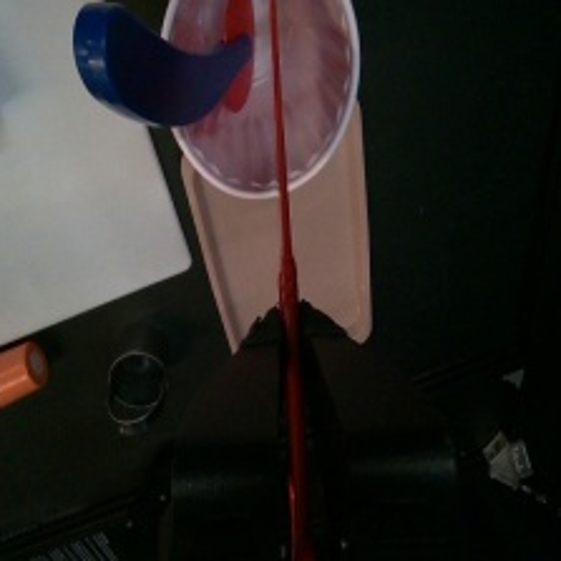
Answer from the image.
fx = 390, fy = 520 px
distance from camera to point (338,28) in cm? 20.7cm
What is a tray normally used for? A tray is normally used for holding or carrying things.
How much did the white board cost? I can't tell the white board's price from the image.
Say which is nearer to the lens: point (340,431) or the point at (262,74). point (340,431)
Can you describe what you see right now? I see a dark surface with a pale pinkish tray, a white-rimmed container holding red and blue items, a white board, an orange cylindrical object and a thin metal ring, with a long thin red object running down the middle of the view.
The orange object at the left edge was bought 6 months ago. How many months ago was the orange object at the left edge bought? It was bought 6 months ago.
